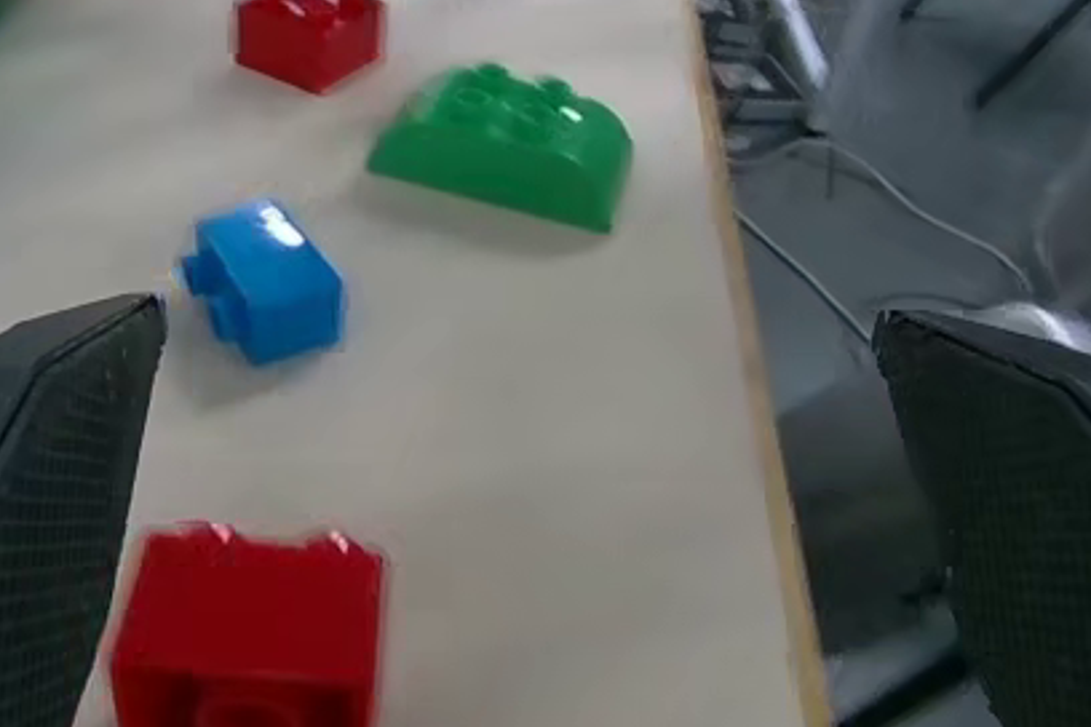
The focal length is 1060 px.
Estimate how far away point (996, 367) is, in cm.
8.4
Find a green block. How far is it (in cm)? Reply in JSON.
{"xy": [488, 134], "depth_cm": 25.1}
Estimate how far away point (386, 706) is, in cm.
15.0
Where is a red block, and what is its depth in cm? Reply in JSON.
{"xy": [244, 666], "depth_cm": 12.1}
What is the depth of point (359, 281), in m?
0.230
